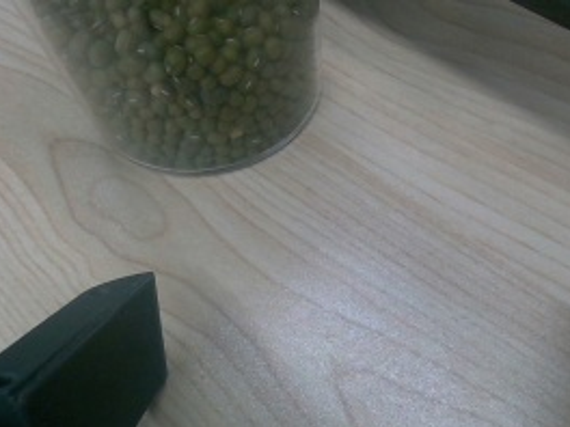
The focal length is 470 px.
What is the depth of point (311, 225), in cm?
10.6
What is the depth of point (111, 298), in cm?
6.8
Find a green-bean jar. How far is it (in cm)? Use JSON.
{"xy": [195, 70], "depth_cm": 9.0}
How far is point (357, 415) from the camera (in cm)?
8.7
